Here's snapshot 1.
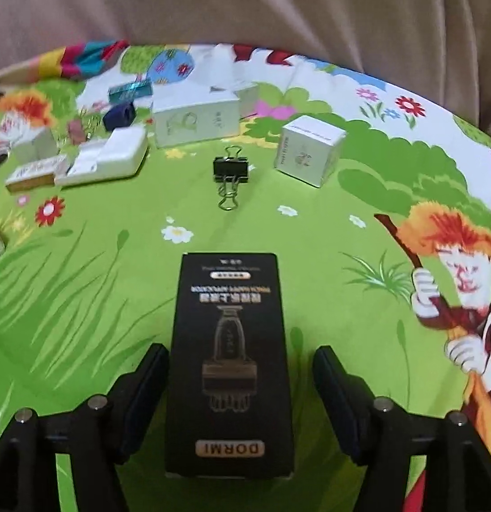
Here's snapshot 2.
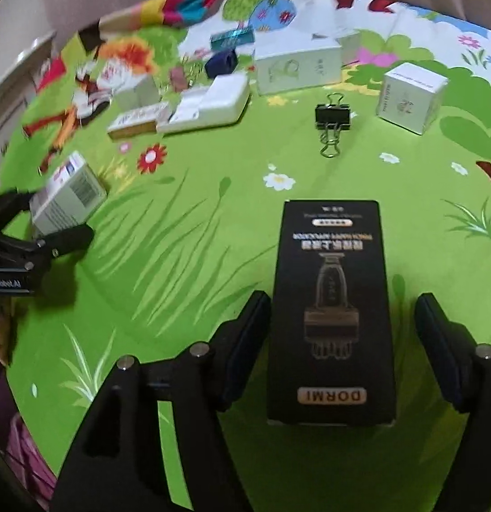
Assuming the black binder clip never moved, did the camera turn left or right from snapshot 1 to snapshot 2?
left
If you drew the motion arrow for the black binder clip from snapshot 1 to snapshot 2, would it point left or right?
right
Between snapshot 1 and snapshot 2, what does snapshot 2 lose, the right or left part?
right
